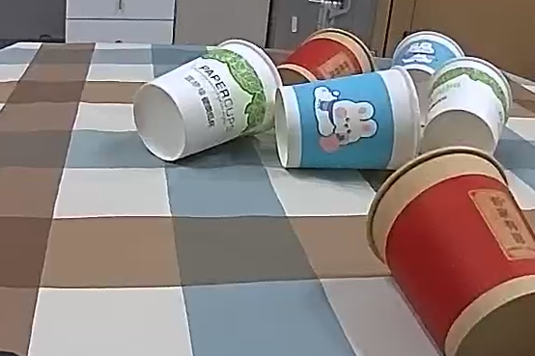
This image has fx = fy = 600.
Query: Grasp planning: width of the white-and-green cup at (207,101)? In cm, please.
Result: 7.2 cm
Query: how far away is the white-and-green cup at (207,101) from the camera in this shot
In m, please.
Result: 0.455 m
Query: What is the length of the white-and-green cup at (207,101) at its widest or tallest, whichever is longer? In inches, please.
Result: 4.9 in
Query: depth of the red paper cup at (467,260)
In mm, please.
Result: 274 mm
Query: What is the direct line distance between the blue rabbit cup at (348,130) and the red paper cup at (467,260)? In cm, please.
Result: 19.7 cm
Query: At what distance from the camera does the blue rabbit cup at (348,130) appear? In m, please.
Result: 0.449 m
